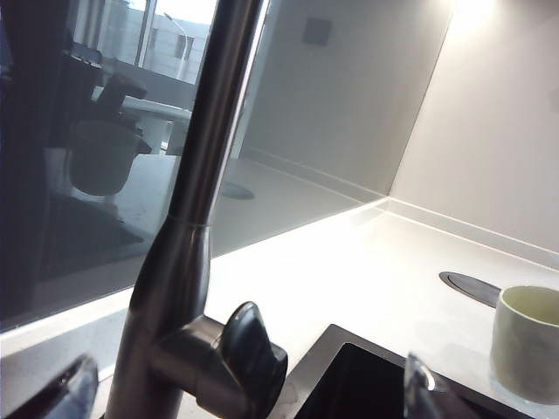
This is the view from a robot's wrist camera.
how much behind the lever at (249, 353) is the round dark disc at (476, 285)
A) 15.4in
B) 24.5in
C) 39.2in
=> B)
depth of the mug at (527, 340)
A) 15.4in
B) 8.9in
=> A)
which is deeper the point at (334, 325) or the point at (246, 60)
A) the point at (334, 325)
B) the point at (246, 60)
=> A)
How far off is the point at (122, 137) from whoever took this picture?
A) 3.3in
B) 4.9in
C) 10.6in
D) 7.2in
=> C)
